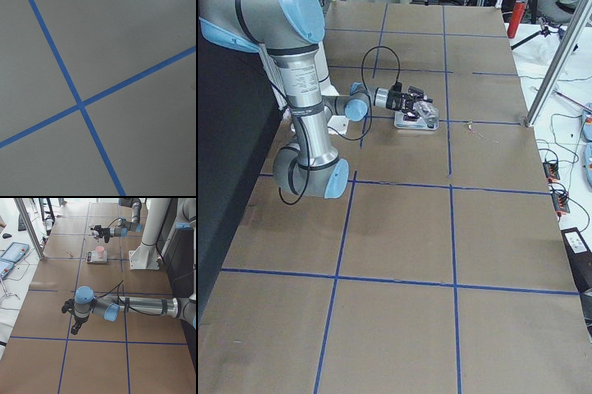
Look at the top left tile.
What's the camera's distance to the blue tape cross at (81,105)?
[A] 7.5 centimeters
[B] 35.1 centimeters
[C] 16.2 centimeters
B
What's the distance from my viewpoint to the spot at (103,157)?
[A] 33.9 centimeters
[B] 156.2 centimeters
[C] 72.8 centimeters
A
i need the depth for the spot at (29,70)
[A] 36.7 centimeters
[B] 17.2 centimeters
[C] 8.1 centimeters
A
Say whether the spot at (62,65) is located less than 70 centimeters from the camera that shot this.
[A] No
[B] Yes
B
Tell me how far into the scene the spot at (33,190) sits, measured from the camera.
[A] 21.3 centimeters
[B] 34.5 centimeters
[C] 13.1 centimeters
B
